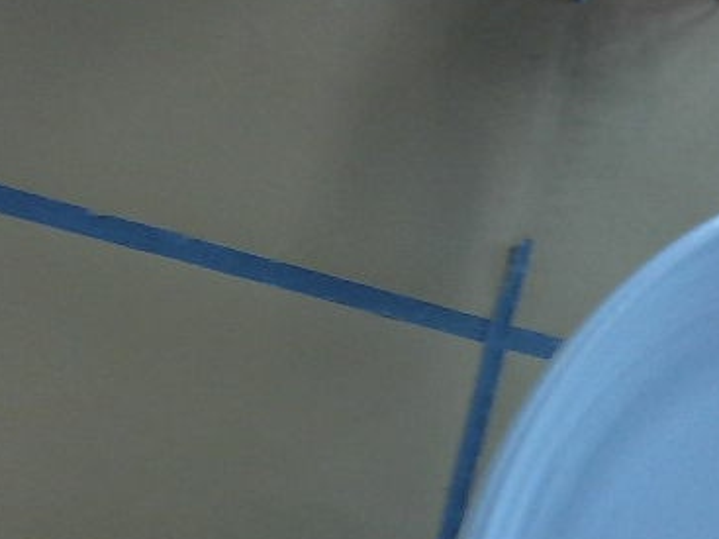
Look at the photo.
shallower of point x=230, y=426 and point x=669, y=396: Point x=669, y=396.
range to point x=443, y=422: 36.5 centimeters.
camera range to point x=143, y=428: 33.3 centimeters.
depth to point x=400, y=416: 36.0 centimeters.
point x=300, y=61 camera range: 35.6 centimeters.
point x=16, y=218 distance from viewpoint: 32.4 centimeters.
